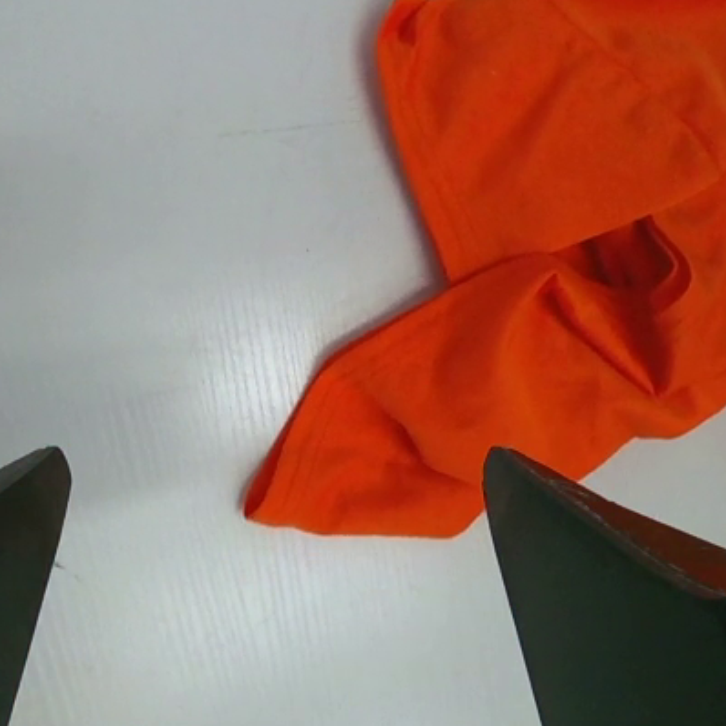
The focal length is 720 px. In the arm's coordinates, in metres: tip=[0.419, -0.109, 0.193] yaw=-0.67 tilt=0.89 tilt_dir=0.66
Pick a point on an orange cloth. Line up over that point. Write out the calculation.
Orange cloth: at (626, 123)
Going straight down, the gripper lands at: (169, 408)
Error right in the image: about 0.212 m
Error up in the image: about 0.132 m
Image right, in the arm's axes = (cos(yaw), sin(yaw)) = (cos(-0.67), sin(-0.67)) = (0.784, -0.621)
Image up, in the arm's axes = (-sin(yaw), cos(yaw)) = (0.621, 0.784)
Move = error right * image right + error up * image up = 0.212 * (0.784, -0.621) + 0.132 * (0.621, 0.784) = (0.248, -0.028) m
Target = tip + move = (0.419, -0.109) + (0.248, -0.028) = (0.667, -0.137) m
Length of the move = sqrt(0.248^2 + (-0.028)^2) = 0.250 m
Lined up to begin with (within 0.02 m)? 0.250 >= 0.02, so no
